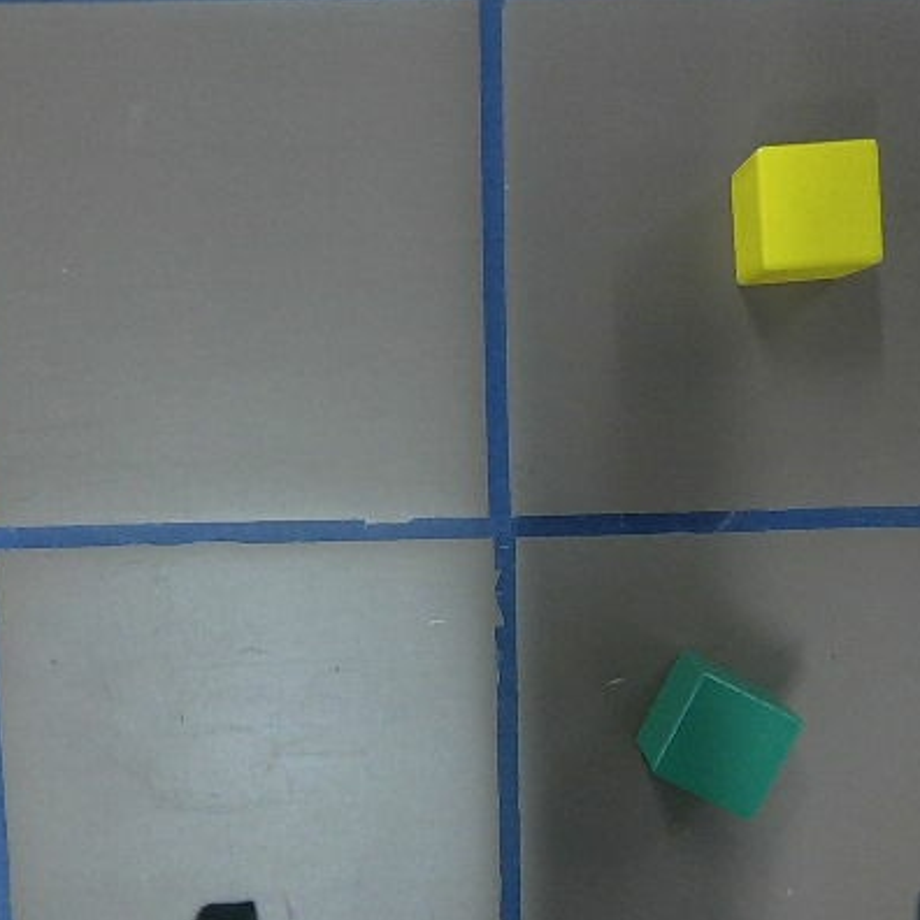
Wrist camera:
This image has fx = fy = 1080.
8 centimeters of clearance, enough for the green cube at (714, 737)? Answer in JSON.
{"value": true}
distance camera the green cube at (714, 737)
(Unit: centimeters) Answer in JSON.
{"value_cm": 45.7}
